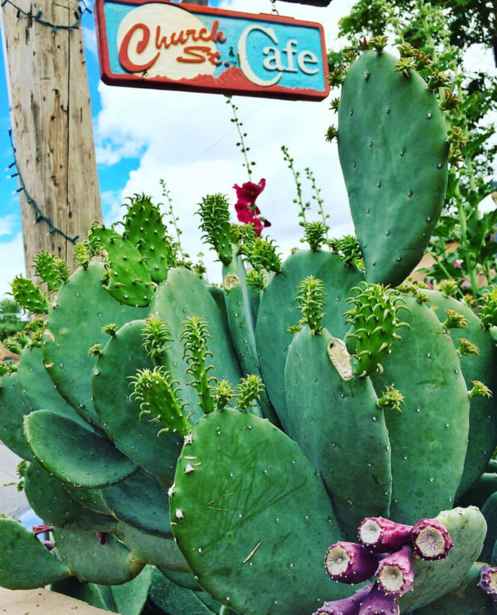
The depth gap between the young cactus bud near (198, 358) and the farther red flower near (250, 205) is 2.8 feet.
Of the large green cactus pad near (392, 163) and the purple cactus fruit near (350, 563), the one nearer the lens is the purple cactus fruit.
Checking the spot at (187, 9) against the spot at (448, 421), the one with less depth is the spot at (448, 421).
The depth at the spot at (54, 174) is 7.7 feet.
